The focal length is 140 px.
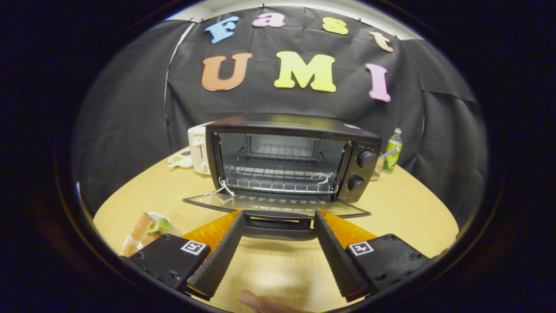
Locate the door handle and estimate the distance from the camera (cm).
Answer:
[278,227], 14.7 cm

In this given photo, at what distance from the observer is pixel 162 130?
2.232ft

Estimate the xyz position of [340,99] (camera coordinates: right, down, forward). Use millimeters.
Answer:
(337, -417, 703)

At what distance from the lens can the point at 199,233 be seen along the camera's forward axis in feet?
0.287

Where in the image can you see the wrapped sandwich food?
(145, 230)

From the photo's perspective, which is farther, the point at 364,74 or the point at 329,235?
the point at 364,74

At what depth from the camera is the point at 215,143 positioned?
0.243m

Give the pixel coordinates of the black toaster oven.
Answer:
(292,161)

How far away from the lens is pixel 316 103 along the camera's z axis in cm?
72.0

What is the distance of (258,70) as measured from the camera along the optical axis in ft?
2.176

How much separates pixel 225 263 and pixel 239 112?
799 millimetres

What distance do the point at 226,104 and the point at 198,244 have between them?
827 millimetres

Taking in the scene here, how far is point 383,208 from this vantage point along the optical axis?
0.282 meters

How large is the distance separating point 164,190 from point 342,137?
0.463 meters

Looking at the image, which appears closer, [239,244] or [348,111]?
[239,244]

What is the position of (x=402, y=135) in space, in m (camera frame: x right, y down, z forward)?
(0.861, -0.215, 0.731)

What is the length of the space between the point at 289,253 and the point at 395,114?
1.065 m

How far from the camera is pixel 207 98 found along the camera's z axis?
0.688 meters

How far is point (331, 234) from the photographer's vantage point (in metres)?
0.094

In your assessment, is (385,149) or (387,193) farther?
(385,149)
